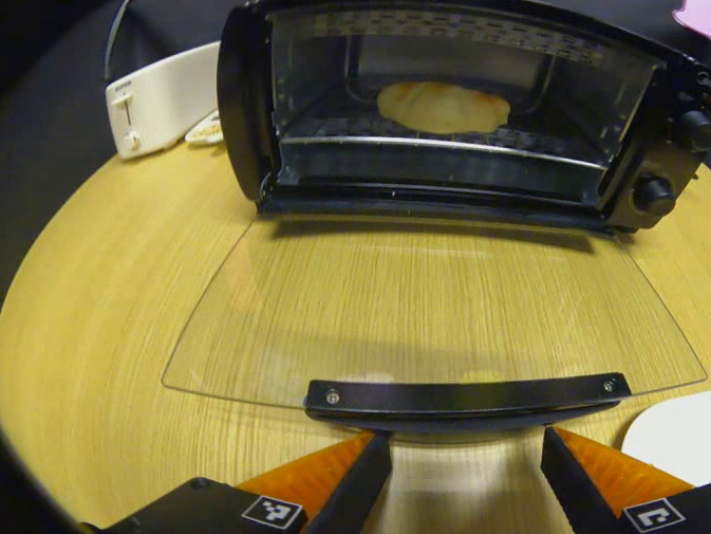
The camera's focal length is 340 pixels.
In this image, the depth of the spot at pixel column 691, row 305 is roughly 15 centimeters.
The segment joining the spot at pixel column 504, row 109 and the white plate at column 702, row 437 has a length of 28 centimeters.
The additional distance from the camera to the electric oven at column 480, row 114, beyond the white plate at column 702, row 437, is 11 centimeters.
